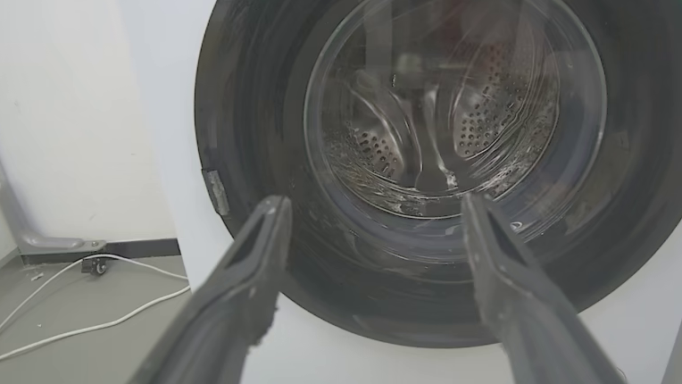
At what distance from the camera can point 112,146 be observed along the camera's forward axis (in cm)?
109.0

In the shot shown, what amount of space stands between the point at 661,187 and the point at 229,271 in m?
0.466

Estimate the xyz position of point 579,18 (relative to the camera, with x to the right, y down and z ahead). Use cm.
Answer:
(21.4, -15.7, 36.7)

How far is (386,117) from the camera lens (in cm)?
48.0

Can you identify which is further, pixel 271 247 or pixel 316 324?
pixel 316 324

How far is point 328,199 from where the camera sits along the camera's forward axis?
0.487 metres

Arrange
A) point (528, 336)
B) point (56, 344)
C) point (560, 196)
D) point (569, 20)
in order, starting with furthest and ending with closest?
point (56, 344), point (560, 196), point (569, 20), point (528, 336)

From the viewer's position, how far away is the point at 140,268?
119.2 centimetres

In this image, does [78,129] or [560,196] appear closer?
[560,196]

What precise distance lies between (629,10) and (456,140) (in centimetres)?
21.2

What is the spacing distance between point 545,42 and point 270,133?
0.288 meters

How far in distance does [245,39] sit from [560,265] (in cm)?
39.0

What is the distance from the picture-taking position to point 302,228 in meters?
0.462

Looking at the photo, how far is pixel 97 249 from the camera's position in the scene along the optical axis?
1196 millimetres

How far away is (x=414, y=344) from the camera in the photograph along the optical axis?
19.69 inches

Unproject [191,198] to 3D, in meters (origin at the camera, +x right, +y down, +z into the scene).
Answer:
(-0.156, 0.007, 0.478)

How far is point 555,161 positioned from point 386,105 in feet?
0.673

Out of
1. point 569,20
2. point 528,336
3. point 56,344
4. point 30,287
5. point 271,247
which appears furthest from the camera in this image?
point 30,287

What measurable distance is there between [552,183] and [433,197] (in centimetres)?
13.8

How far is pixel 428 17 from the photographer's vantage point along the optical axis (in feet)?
1.359

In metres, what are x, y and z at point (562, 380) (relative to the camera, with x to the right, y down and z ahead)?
(0.030, 0.026, 0.056)

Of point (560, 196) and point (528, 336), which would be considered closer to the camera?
point (528, 336)

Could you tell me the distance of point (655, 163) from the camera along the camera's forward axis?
1.306 ft
